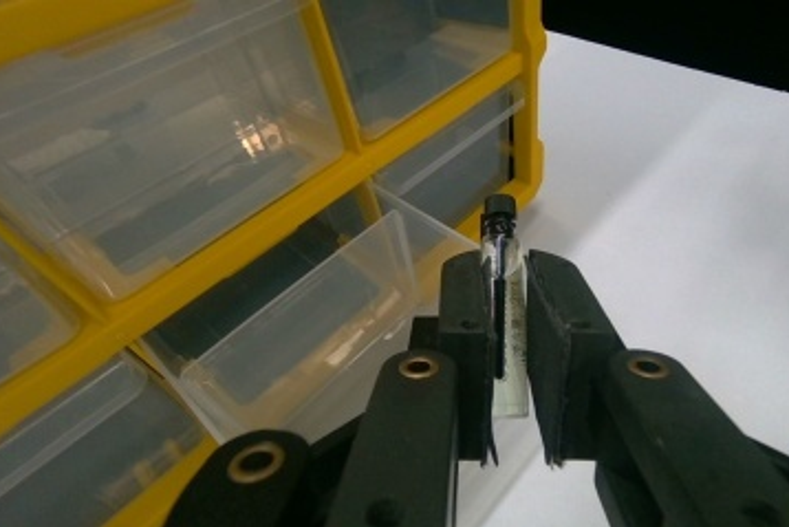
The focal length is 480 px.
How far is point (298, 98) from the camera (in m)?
0.20
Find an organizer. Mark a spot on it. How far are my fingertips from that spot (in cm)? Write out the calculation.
Where the fingertips would meet: pixel (497, 296), depth ≈ 11.4 cm
Organizer: pixel (166, 122), depth ≈ 16.2 cm
Forward = object depth - fingertip depth = 16.2 - 11.4 = 4.8 cm
Right of the fingertips ≈ -10.9 cm
Down from the fingertips ≈ -5.6 cm
Total distance = sqrt(forward^2 + right^2 + down^2) = sqrt(4.8^2 + (-10.9)^2 + (-5.6)^2) = 13.2 cm
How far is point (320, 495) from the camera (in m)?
0.06
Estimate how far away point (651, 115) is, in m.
0.43
